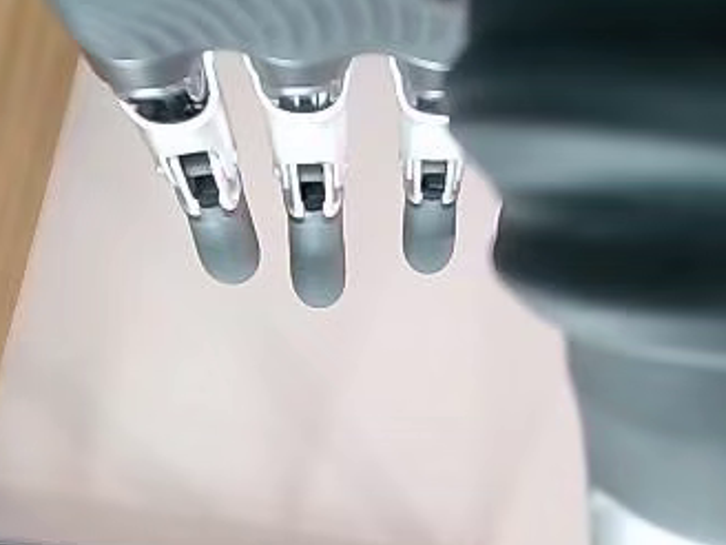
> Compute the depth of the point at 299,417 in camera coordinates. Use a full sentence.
The point at 299,417 lies at roughly 52.6 centimetres from the camera.
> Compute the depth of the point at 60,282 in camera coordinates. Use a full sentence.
The point at 60,282 lies at roughly 43.9 centimetres from the camera.
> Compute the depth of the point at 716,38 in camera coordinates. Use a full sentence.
The point at 716,38 lies at roughly 4.4 centimetres from the camera.
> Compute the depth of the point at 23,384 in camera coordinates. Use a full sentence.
The point at 23,384 lies at roughly 44.6 centimetres from the camera.
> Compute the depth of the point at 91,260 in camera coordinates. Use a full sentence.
The point at 91,260 lies at roughly 44.2 centimetres from the camera.
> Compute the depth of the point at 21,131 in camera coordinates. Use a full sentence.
The point at 21,131 lies at roughly 37.1 centimetres from the camera.
